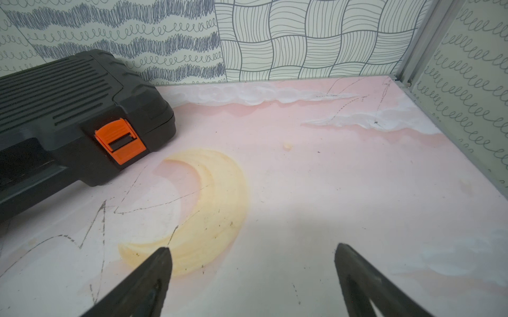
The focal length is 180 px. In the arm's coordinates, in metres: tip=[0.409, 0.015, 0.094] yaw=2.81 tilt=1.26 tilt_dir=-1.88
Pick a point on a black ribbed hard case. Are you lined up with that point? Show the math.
Black ribbed hard case: pixel (68, 109)
Going straight down, the gripper lands at: (257, 289)
Error right in the image ~ -0.215 m
Error up in the image ~ 0.144 m
Image right, in the arm's axes = (cos(yaw), sin(yaw)) = (cos(2.81), sin(2.81)) = (-0.946, 0.326)
Image up, in the arm's axes = (-sin(yaw), cos(yaw)) = (-0.326, -0.946)
Move = error right * image right + error up * image up = -0.215 * (-0.946, 0.326) + 0.144 * (-0.326, -0.946) = (0.156, -0.206) m
Goal = tip + move = (0.409, 0.015) + (0.156, -0.206) = (0.565, -0.191) m
Length of the move = sqrt(0.156**2 + (-0.206)**2) = 0.258 m
Lined up (within 0.02 m)? 0.258 >= 0.02, so no
